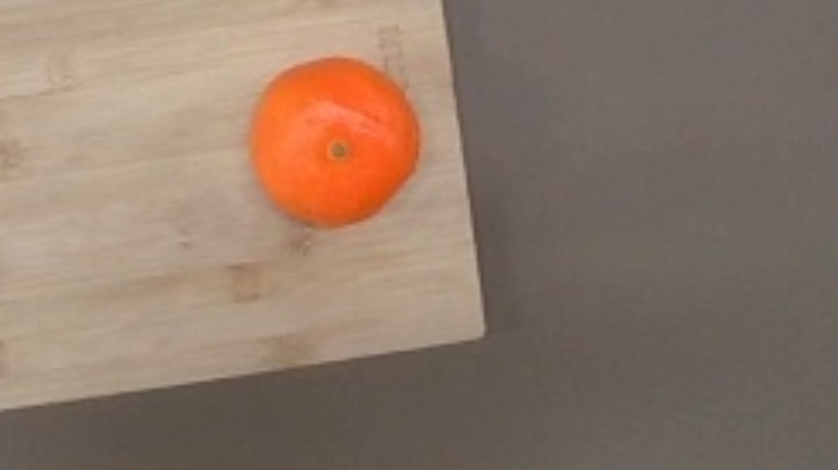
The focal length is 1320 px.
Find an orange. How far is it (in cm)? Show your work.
Position in the image: (332, 137)
Opposite edges: (250, 143), (417, 143)
Size in the image = 417 − 250 = 167 px
Real size ≈ 7.2 cm
Distance = focal length × real size / size in the image = 1320 × 7.2 / 167 = 56.9 cm
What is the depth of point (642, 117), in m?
0.631
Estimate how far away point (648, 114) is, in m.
0.631
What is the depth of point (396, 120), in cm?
56.6
